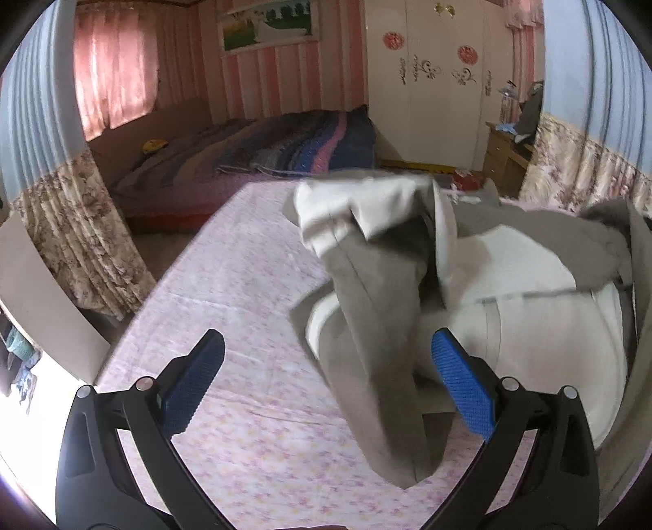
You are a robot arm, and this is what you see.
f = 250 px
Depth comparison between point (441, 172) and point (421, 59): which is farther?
Point (441, 172).
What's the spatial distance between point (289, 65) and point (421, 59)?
~1.57 m.
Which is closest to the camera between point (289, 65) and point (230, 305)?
Point (230, 305).
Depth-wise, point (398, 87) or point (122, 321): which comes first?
Point (122, 321).
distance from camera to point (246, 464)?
~0.15 m.
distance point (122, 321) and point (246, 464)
~1.47 m.
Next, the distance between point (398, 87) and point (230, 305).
~2.55 m.
